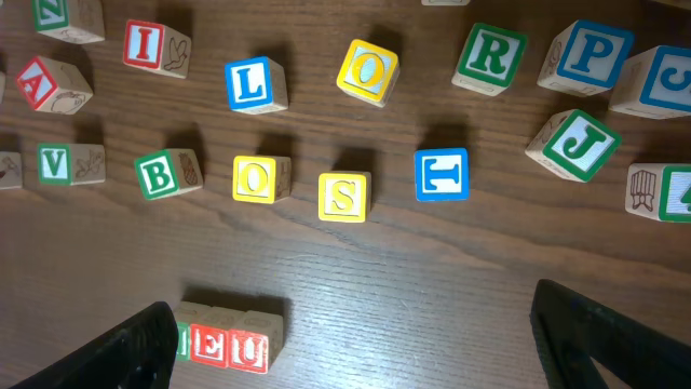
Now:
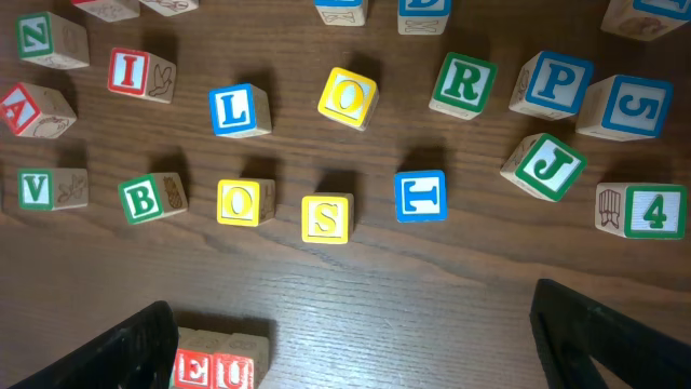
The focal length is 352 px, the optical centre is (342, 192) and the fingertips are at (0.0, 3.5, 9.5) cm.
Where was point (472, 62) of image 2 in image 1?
[500, 33]
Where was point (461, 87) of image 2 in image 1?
[488, 60]
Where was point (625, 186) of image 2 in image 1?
[662, 167]
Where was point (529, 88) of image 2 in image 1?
[561, 61]
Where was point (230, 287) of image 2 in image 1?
[245, 266]
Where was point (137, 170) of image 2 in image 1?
[153, 146]
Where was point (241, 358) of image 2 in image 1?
[256, 335]
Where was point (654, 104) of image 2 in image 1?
out of view
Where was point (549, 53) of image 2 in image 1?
[584, 22]
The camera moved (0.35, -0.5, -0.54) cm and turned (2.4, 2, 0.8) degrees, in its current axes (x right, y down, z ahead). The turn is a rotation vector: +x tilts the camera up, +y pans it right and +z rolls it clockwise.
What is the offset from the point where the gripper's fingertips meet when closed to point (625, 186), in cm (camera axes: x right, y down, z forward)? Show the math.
Match in image 1: (662, 167)
Lens distortion: small
Corrected for the turn = (662, 167) rotated by (-2.4, -2, -0.8) degrees = (639, 178)
Disparity in x = 639 - 625 = 14 px
Pixels from centre = 639 - 342 = 297 px
Depth = (focal length * move right - pixels from centre * move ahead) / disparity = (352 * 0.35 - 297 * (-0.54)) / 14 = (123.2 - (-160.38)) / 14 = 283.58 / 14 = 20.3 cm
Right of the camera ≈ 16.6 cm
Down from the camera ≈ -0.4 cm
Offset = (right, down, depth) - fingertips = (16.6, -0.4, 20.3) - (0.0, 3.5, 9.5) = (16.6, -3.9, 10.8) cm
Would closing now pinch that exact spot? no
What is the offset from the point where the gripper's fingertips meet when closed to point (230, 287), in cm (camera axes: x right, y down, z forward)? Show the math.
Match in image 1: (245, 266)
Lens distortion: small
Corrected for the turn = (245, 266) rotated by (-2.4, -2, -0.8) degrees = (232, 284)
Disparity in y = 284 - 287 = -3 px, too small to triangulate
Depth by eye ≈ 27.2 cm
Right of the camera = (x - centre x) * depth / focal length = (230 - 342) * 27.2 / 352 = -8.7 cm
Down from the camera = (y - centre y) * depth / focal length = (287 - 192) * 27.2 / 352 = 7.3 cm
Offset = (right, down, depth) - fingertips = (-8.7, 7.3, 27.2) - (0.0, 3.5, 9.5) = (-8.7, 3.8, 17.7) cm
Would closing now pinch that exact spot? no
